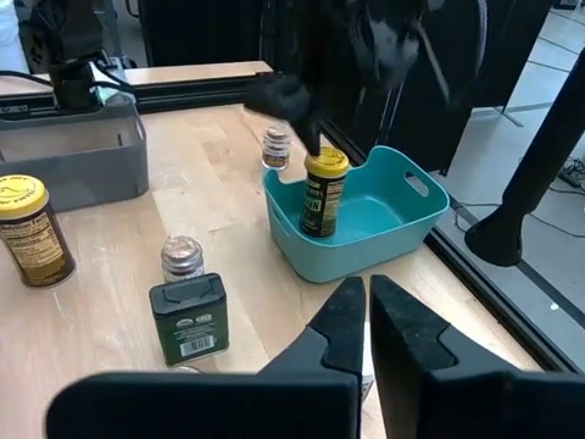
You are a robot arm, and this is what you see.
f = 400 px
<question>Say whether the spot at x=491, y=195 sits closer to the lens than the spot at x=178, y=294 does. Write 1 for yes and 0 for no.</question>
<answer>0</answer>
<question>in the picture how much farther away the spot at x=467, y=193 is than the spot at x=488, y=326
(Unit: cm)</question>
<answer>167.1</answer>
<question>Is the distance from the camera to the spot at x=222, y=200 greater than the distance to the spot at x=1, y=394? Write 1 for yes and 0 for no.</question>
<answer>1</answer>
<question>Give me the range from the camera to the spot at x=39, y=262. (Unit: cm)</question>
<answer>39.4</answer>
